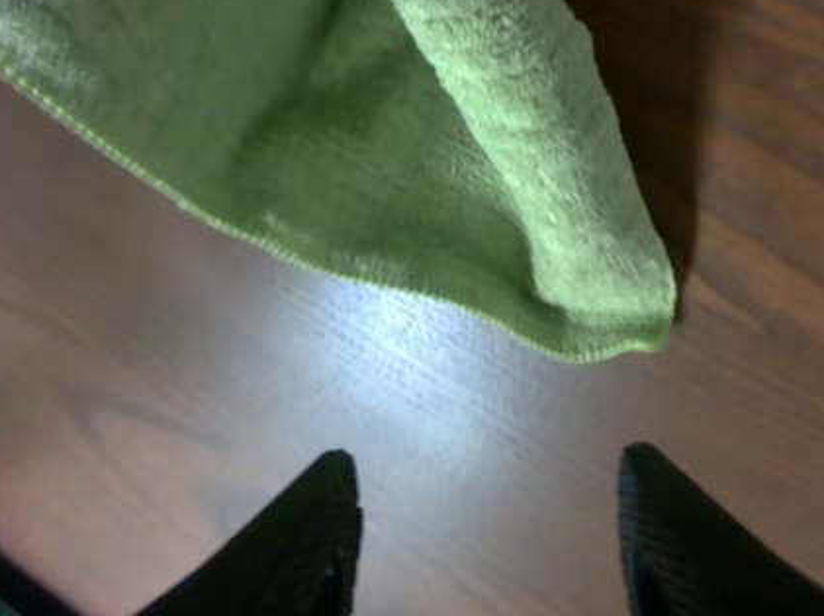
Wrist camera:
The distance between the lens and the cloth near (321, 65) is 0.20 meters.
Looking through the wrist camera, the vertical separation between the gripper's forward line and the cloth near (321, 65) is 0.04 meters up.
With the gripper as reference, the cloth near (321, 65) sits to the left.
